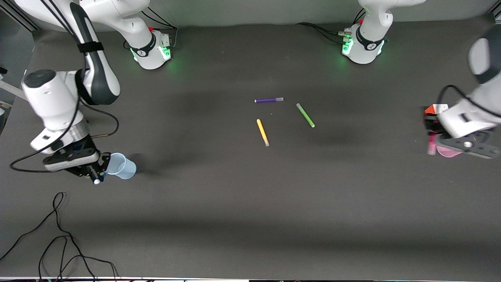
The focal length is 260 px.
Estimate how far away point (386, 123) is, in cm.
111.1
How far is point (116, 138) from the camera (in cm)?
114.6
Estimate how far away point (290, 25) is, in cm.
132.4
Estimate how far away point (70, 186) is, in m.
1.08
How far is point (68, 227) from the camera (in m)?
1.02
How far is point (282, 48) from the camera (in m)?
1.27
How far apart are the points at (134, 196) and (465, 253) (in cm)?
127.1
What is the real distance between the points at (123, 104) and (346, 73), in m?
1.06
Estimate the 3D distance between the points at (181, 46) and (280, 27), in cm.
52.0
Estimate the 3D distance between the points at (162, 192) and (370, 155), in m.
0.88
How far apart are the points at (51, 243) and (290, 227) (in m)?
0.93
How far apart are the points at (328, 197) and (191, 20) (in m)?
1.10
